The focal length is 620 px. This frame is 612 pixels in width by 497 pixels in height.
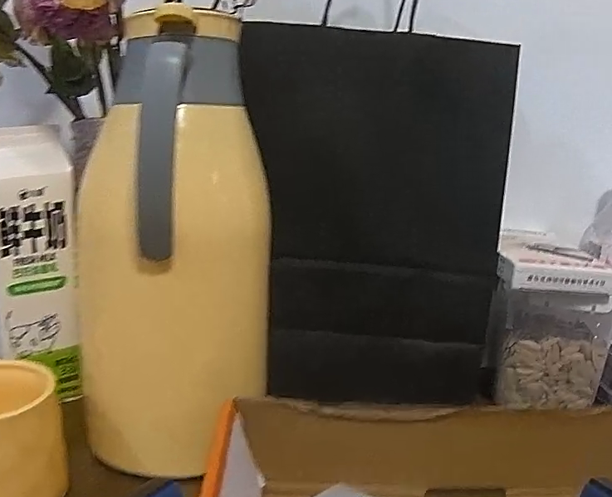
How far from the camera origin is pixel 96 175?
0.383m

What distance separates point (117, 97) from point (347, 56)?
20.0 cm

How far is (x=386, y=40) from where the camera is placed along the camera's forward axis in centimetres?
49.2

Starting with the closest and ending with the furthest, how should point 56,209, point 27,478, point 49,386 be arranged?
point 27,478, point 49,386, point 56,209

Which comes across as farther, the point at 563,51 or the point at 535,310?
the point at 563,51

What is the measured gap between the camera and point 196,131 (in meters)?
0.378

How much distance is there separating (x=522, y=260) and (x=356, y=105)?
18.5 cm

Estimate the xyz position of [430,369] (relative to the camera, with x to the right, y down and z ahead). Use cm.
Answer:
(10.8, 10.5, 52.7)

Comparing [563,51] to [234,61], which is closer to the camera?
[234,61]

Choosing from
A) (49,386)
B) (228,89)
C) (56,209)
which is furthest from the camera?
(56,209)

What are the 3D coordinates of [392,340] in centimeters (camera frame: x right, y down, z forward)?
(7.4, 7.9, 52.7)

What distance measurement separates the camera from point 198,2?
0.578 meters

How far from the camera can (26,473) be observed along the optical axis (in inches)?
13.22

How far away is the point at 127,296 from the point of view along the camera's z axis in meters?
0.375

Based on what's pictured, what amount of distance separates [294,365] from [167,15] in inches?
12.48

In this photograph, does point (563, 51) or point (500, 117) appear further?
point (563, 51)

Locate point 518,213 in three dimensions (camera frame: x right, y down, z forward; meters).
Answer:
(0.220, -0.040, 0.621)

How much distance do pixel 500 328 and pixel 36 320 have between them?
1.310 ft

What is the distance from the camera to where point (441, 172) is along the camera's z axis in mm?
501

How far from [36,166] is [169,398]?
0.730 ft

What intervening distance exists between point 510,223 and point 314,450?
35.4 cm

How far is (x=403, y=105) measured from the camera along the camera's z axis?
1.635 feet

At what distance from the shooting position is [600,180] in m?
0.609
